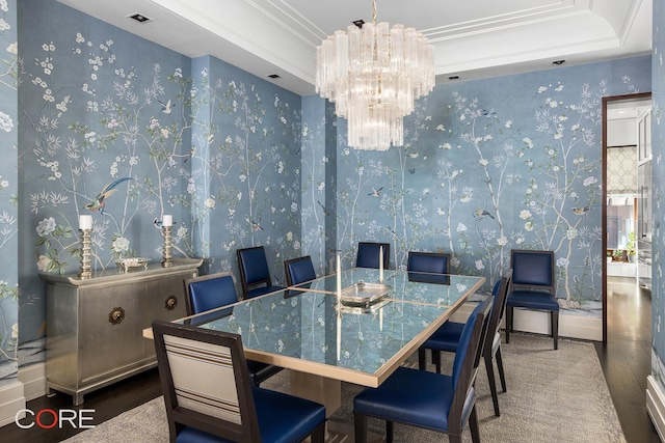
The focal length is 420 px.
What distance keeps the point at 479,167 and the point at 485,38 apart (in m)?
1.37

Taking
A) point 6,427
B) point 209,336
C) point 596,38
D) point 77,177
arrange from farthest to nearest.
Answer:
point 596,38 > point 77,177 > point 6,427 > point 209,336

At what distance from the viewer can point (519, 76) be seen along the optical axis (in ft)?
15.2

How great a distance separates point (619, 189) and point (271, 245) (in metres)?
7.54

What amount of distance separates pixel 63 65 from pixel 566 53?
14.6 ft

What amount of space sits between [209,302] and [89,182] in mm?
1610

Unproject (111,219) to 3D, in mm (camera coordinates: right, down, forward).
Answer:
(-1780, -17, 3363)

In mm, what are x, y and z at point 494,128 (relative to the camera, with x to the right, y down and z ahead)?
(1832, -1060, 4730)

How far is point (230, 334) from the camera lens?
139 centimetres

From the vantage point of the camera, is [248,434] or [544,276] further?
[544,276]

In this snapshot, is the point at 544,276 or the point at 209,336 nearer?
the point at 209,336

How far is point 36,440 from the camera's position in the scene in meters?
2.32

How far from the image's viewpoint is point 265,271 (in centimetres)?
457

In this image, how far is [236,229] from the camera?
441 cm

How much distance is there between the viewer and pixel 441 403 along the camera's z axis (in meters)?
1.80

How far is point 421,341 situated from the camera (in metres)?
1.84

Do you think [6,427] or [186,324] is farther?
[6,427]

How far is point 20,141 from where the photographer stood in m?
2.80

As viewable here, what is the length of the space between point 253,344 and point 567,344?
11.9ft

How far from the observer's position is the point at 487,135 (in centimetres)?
475

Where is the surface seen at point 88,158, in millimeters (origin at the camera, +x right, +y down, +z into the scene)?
(-1878, -488, 3215)

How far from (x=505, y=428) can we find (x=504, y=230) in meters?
2.66

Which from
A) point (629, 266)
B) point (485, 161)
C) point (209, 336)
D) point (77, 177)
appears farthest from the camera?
point (629, 266)
